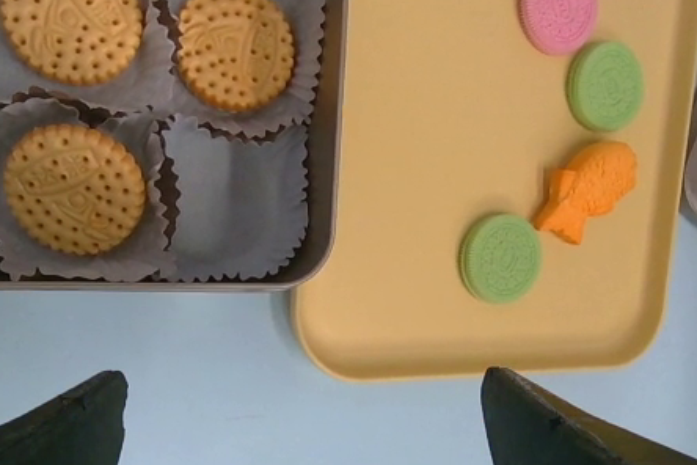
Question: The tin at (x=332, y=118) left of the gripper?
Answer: No

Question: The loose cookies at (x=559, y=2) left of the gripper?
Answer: No

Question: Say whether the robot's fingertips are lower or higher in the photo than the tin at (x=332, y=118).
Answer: Lower

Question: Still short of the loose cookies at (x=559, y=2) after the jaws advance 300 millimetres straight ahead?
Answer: No

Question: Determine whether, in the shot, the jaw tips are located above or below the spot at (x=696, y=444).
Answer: Above

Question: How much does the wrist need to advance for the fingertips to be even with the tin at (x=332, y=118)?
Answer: 10.8 centimetres

